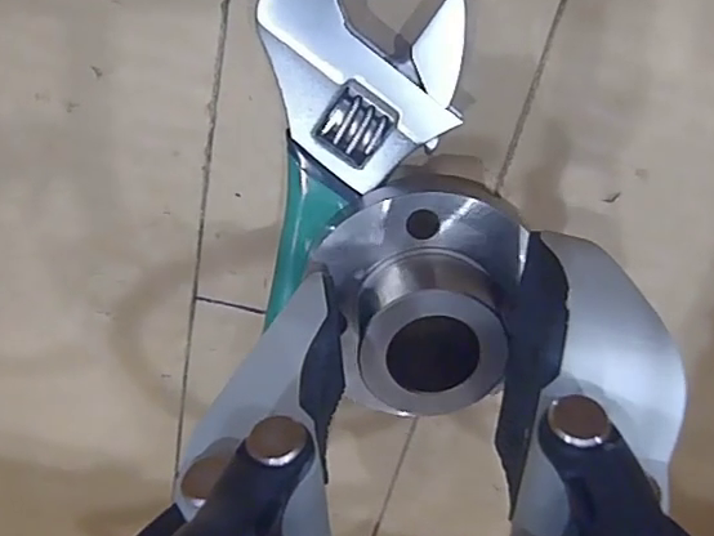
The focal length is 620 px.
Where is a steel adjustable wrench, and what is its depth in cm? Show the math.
Location: (364, 106)
Endpoints: (287, 121), (458, 115)
Size in the image = √((458 − 287)² + (121 − 115)²) = 171 px
Actual size ≈ 3.4 cm
Depth = focal length × actual size / size in the image = 620 × 3.4 / 171 = 12.3 cm
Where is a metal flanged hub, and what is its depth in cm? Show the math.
Location: (427, 262)
Endpoints: (392, 412), (430, 174)
Size in the image = √((430 − 392)² + (412 − 174)²) = 241 px
Actual size ≈ 4.7 cm
Depth = focal length × actual size / size in the image = 620 × 4.7 / 241 = 12.1 cm
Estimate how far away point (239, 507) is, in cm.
7.7
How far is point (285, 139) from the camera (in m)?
0.13
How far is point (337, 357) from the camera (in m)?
0.11
